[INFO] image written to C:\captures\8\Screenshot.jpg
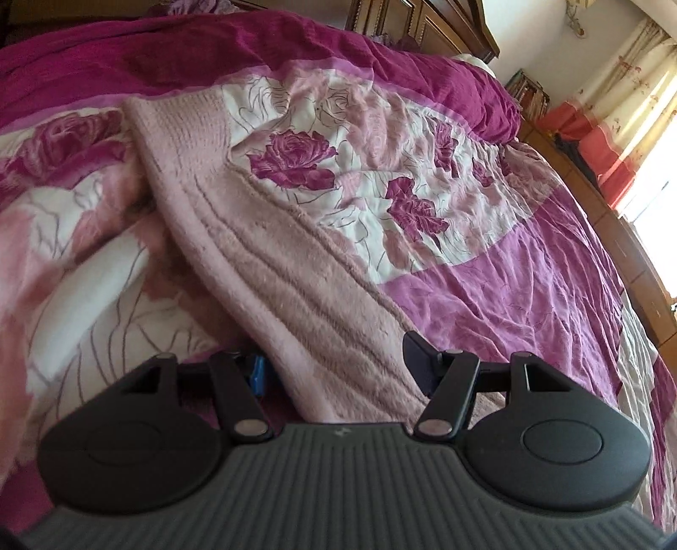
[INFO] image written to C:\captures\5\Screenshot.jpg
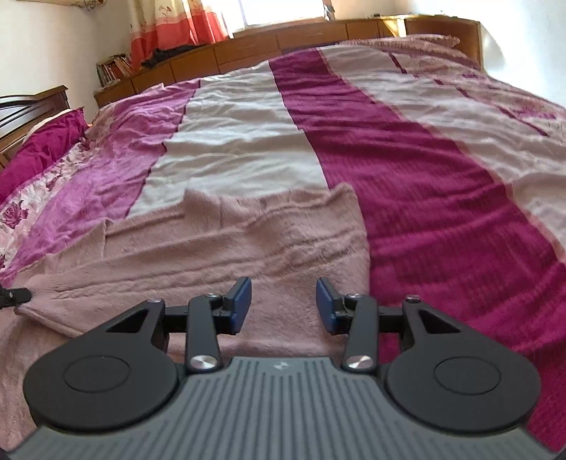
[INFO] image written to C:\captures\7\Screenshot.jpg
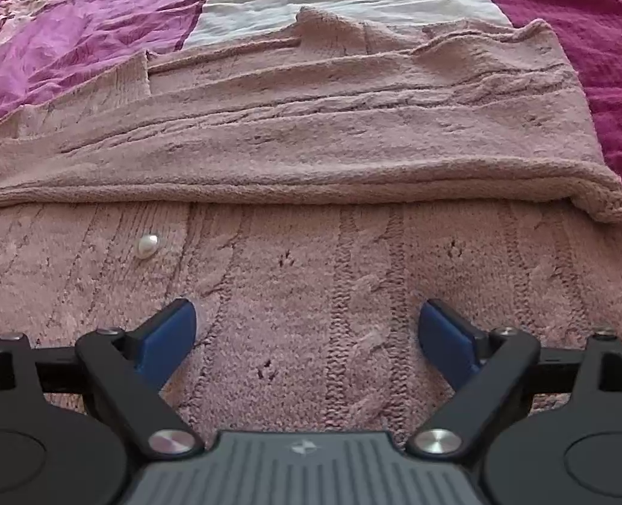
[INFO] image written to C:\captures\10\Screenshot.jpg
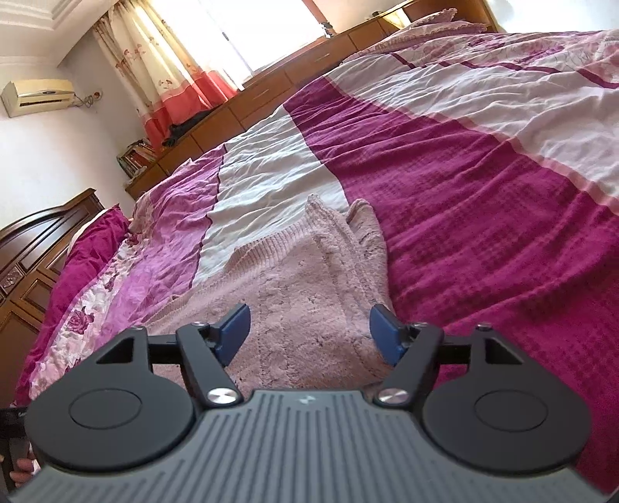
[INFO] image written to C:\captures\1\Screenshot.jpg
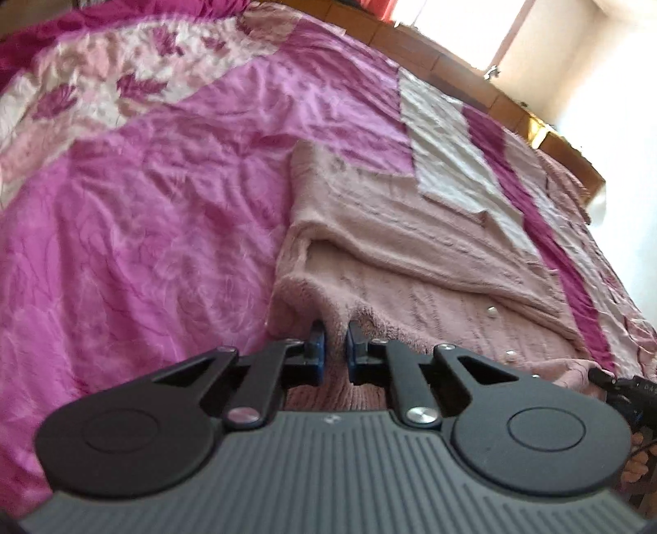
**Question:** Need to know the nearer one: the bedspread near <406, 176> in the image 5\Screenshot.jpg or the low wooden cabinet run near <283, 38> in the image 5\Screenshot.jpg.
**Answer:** bedspread

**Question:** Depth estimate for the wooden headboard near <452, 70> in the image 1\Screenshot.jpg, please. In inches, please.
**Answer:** 78.2

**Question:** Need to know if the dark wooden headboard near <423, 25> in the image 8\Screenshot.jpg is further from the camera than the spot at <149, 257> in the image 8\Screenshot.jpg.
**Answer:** yes

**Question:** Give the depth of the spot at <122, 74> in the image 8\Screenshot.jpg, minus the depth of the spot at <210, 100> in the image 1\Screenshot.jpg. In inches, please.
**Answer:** -8.2

